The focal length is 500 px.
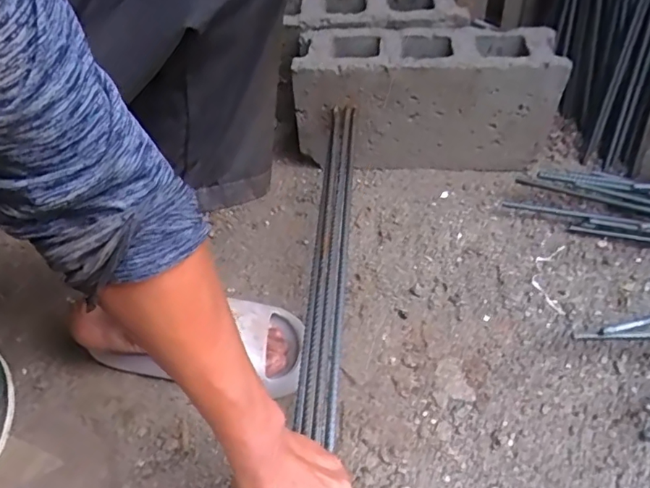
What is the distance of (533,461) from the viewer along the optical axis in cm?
54.1

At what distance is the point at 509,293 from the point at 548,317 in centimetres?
5.6

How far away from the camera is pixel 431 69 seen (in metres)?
0.666

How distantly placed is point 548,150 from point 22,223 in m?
0.795

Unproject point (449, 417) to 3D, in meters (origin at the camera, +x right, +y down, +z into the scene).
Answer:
(0.141, 0.197, 0.569)

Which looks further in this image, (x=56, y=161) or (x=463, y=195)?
(x=463, y=195)

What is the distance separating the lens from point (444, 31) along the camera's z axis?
718mm

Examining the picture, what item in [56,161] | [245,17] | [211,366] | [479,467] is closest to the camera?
[56,161]

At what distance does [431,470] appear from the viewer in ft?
1.764

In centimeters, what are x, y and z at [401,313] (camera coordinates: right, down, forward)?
(10.2, 9.2, 66.5)

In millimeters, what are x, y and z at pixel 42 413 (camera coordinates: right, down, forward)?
(-329, 197, 582)

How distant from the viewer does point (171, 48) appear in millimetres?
345

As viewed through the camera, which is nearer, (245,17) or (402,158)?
(245,17)

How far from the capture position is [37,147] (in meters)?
0.250

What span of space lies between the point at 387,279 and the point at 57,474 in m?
0.454

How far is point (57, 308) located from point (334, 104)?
47.6 cm

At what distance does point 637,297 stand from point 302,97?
0.530 metres

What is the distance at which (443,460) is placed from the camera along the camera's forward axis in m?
0.543

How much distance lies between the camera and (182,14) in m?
0.334

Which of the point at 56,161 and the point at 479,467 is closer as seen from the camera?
the point at 56,161

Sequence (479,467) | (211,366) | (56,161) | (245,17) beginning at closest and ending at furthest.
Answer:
1. (56,161)
2. (211,366)
3. (245,17)
4. (479,467)

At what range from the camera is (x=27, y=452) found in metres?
0.549

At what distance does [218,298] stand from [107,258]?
80 mm
